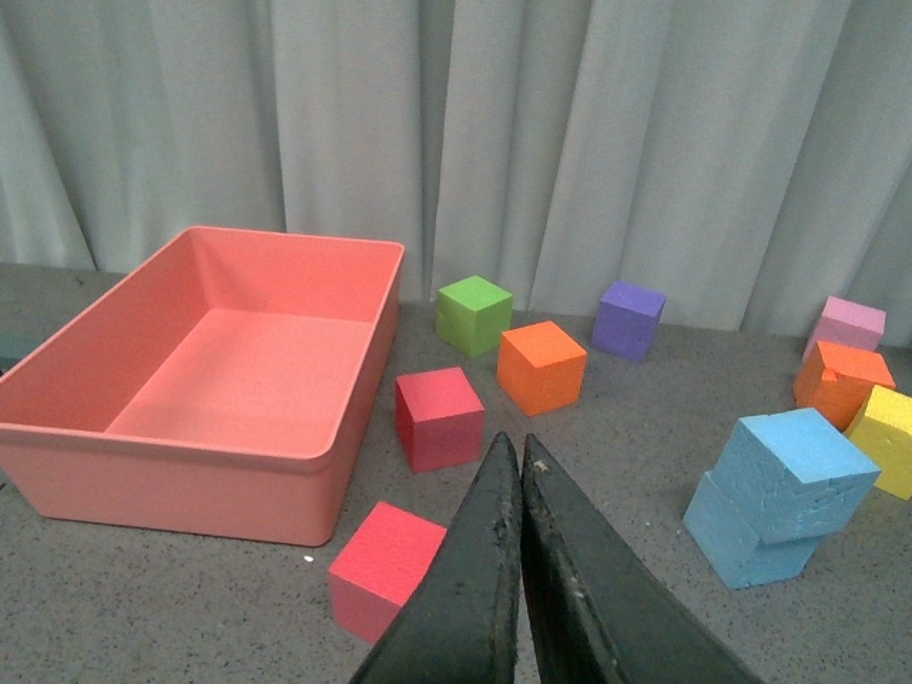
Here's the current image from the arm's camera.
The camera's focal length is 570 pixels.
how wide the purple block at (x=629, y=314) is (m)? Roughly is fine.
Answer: 0.06 m
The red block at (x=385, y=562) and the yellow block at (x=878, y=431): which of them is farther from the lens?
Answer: the yellow block
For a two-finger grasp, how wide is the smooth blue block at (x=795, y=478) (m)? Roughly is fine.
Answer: 0.09 m
